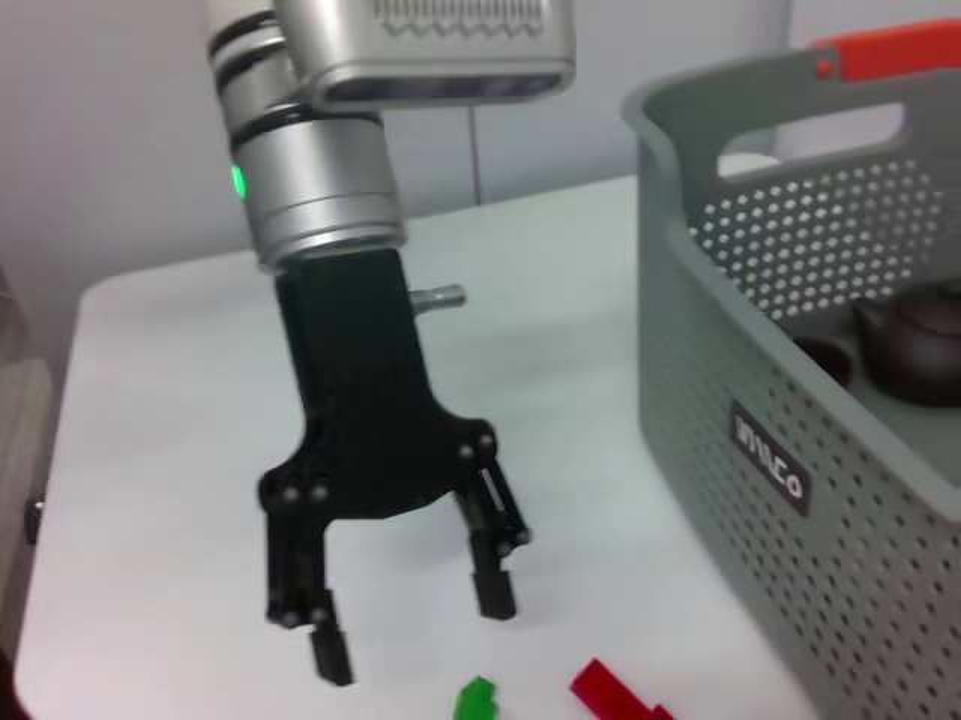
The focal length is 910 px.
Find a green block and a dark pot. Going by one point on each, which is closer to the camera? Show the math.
Green block: at (476, 696), depth ≈ 38.9 cm
Dark pot: at (916, 344), depth ≈ 50.7 cm
Depths: 38.9 < 50.7
Closer: green block
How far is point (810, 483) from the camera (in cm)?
33.6
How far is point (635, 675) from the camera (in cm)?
40.5
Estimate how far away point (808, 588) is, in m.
0.36
